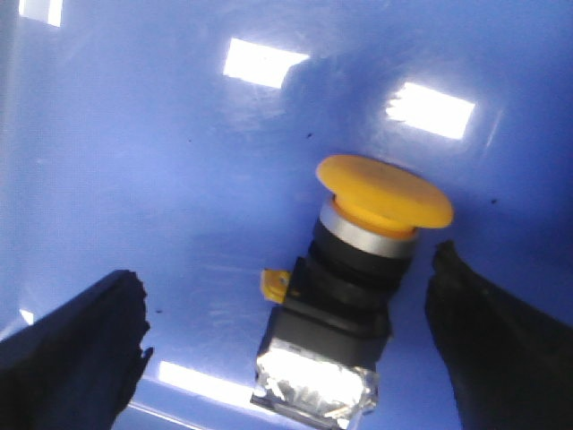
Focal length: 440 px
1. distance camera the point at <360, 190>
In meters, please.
~0.113 m.
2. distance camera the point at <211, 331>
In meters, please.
~0.165 m.
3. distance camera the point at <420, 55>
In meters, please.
~0.135 m.
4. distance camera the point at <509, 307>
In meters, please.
~0.083 m.
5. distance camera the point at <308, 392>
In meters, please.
~0.132 m.
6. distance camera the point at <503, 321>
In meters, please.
~0.080 m.
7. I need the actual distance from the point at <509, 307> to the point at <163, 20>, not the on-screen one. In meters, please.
~0.127 m.
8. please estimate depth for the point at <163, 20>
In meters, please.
~0.143 m.
